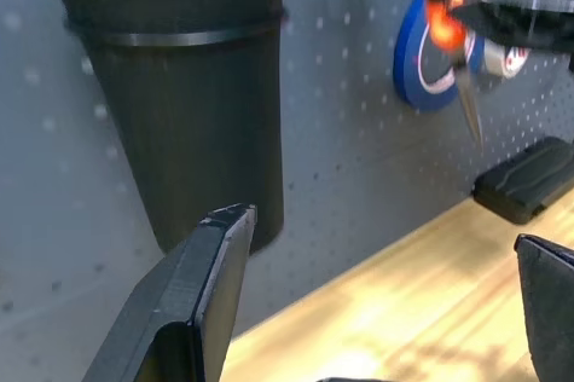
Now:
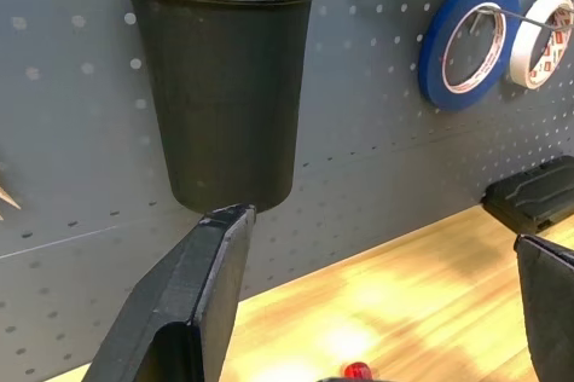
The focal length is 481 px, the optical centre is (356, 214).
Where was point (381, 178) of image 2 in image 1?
[369, 188]
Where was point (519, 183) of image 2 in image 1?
[506, 171]
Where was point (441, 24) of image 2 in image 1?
[412, 25]
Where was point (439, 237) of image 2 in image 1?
[434, 237]
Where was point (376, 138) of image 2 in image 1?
[359, 149]
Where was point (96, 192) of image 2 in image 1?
[76, 251]
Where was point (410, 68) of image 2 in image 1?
[385, 74]
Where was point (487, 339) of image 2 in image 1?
[497, 336]
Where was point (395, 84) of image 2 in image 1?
[372, 91]
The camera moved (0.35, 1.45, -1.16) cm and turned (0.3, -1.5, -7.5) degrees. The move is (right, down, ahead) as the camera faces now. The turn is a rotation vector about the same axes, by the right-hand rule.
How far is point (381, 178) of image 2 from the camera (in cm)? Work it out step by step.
In image 1: (369, 188)
Lens distortion: small
With the camera's turn undone = (369, 188) rotated by (-0.3, 1.5, 7.5) degrees = (385, 193)
Parallax in y = 193 - 178 = 15 px
Pixels from centre = 193 - 214 = -21 px
Depth = (focal length × move down - pixels from centre × move ahead) / parallax = (481 × 1.45 - (-21) × (-1.16)) / 15 = (697.45 - 24.36) / 15 = 673.09 / 15 = 44.9 cm
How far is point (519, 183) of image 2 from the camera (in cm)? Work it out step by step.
In image 1: (506, 171)
Lens distortion: small
With the camera's turn undone = (506, 171) rotated by (-0.3, 1.5, 7.5) degrees = (524, 194)
Parallax in y = 194 - 183 = 11 px
Pixels from centre = 194 - 214 = -20 px
Depth = (focal length × move down - pixels from centre × move ahead) / parallax = (481 × 1.45 - (-20) × (-1.16)) / 11 = (697.45 - 23.2) / 11 = 674.25 / 11 = 61.3 cm
